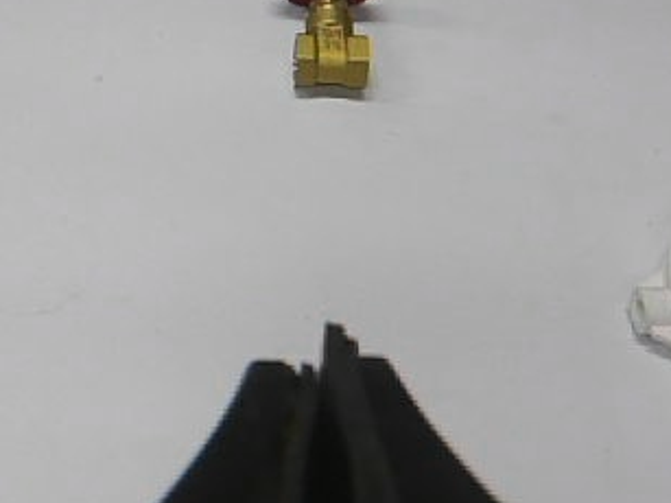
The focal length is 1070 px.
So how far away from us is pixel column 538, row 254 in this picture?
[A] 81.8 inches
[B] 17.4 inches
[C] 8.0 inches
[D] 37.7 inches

B

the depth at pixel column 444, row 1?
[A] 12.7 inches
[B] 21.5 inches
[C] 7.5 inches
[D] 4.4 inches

B

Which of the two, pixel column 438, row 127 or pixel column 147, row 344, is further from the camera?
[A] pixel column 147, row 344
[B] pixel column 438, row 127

B

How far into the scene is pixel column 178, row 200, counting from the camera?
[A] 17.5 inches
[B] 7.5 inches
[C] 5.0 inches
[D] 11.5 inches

A

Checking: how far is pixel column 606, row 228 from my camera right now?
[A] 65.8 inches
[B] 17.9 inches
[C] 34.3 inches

B

